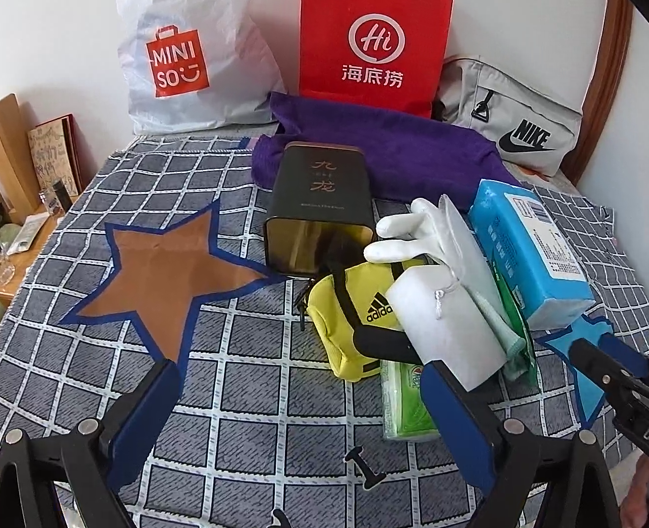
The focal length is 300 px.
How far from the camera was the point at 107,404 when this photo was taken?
15.3 cm

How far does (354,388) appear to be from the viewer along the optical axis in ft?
0.621

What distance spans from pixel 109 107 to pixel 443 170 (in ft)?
2.257

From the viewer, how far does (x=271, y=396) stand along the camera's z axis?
0.178 m

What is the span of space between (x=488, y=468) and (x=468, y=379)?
0.313ft

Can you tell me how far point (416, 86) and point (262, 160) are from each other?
0.305 m

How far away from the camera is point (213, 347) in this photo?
0.194 m

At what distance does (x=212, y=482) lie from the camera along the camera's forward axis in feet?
0.448

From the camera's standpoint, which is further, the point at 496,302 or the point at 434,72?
the point at 434,72

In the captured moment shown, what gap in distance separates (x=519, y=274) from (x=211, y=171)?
13.68 inches

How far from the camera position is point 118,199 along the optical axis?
11.56 inches

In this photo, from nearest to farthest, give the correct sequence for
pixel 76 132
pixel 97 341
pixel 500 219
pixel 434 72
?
pixel 97 341 → pixel 500 219 → pixel 434 72 → pixel 76 132

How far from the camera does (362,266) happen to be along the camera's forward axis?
0.714 feet

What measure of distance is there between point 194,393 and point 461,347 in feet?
0.547

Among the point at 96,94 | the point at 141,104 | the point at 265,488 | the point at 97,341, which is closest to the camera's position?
the point at 265,488

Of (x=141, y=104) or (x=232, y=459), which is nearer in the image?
(x=232, y=459)

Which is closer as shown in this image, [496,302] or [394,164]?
[496,302]

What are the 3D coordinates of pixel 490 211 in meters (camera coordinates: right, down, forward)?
(0.174, -0.055, 0.279)

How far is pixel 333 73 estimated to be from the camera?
407 millimetres

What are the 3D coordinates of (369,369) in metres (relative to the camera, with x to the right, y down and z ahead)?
(0.030, 0.067, 0.186)

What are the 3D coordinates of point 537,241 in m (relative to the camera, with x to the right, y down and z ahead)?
(0.202, -0.023, 0.233)

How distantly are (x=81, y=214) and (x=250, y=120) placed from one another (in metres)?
0.274

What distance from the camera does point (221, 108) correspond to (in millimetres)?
373
